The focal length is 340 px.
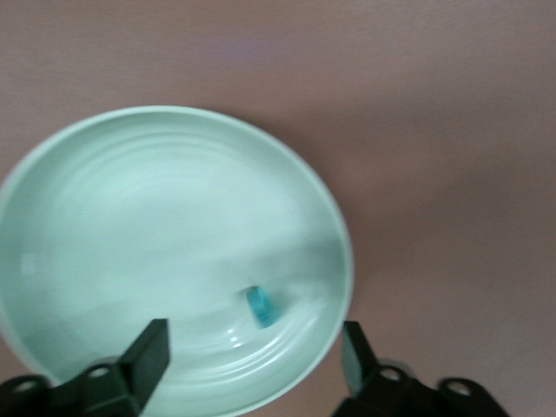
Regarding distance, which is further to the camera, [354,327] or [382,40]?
[382,40]

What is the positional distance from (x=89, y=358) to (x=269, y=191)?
0.16 metres

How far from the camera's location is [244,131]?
170mm

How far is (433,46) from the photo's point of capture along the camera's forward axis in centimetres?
18.6

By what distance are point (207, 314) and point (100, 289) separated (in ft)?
0.22

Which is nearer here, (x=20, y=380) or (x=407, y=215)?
(x=20, y=380)

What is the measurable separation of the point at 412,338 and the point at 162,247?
0.613 feet

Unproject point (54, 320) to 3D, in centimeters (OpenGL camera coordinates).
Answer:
(-13.8, -6.8, -20.4)

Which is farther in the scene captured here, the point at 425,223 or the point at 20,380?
the point at 425,223

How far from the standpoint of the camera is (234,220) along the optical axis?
20.2cm

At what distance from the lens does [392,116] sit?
0.20 metres

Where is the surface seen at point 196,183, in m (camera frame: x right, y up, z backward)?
(-0.048, 0.015, -0.193)

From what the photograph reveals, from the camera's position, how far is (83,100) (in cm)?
17.9

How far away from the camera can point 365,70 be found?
187mm

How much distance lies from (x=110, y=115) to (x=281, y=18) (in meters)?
0.10

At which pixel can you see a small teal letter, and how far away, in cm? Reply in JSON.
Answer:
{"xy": [260, 307], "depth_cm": 21.3}

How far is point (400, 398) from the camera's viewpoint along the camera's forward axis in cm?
9.7

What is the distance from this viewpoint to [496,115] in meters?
0.20
